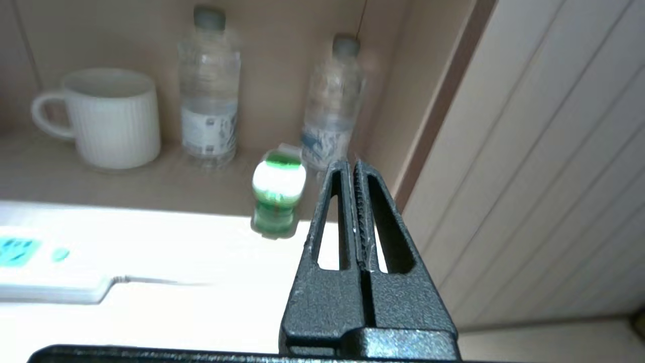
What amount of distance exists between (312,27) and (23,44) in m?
0.330

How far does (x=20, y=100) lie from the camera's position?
0.402m

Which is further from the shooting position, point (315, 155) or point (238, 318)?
point (315, 155)

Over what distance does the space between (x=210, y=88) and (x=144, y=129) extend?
10.1cm

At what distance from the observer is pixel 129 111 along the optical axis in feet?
1.155

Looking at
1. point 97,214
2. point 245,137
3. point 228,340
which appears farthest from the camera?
point 245,137

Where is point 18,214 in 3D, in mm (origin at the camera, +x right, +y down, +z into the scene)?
(-313, 32, 331)

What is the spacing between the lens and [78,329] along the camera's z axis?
0.241 m

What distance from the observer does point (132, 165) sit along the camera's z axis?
388 mm

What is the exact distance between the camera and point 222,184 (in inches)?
16.32

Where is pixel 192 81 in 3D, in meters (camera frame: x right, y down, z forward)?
(-0.141, -0.109, 0.350)

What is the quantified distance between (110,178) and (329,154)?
268 mm

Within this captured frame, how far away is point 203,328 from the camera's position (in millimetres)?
261

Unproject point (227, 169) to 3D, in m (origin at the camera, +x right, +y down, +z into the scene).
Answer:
(-0.130, -0.018, 0.436)

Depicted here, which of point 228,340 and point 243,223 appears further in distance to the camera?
point 243,223

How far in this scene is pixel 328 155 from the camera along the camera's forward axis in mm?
403

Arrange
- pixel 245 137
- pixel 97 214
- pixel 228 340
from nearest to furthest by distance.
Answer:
pixel 228 340
pixel 97 214
pixel 245 137

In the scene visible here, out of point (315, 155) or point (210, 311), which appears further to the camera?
point (315, 155)

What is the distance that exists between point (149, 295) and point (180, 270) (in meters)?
0.034

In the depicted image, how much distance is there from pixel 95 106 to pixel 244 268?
0.230 m

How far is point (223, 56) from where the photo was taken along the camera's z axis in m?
0.347

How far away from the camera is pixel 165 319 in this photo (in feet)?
0.860

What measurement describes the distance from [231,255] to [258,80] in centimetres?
22.6
